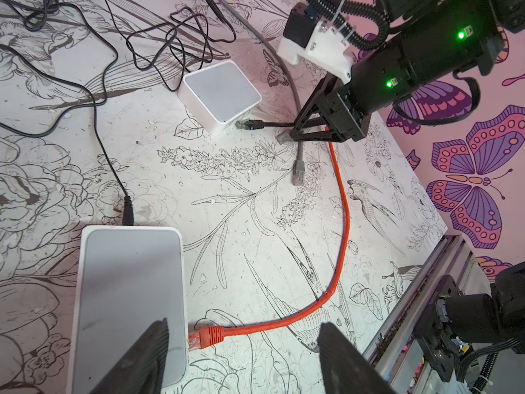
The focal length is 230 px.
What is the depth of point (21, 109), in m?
0.187
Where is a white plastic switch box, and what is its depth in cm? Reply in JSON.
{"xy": [218, 93], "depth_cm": 28.4}
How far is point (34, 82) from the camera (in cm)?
19.9
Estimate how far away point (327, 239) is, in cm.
32.1
